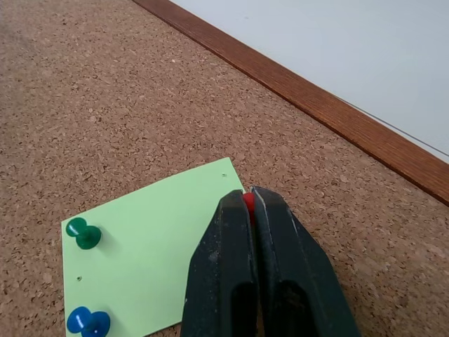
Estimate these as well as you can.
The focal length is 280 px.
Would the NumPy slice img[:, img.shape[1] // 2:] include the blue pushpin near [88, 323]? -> no
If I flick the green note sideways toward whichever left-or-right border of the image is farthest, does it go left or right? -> right
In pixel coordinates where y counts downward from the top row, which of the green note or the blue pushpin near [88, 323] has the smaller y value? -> the green note
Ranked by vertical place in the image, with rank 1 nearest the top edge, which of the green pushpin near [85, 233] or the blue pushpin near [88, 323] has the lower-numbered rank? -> the green pushpin
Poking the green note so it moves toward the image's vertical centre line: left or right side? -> left
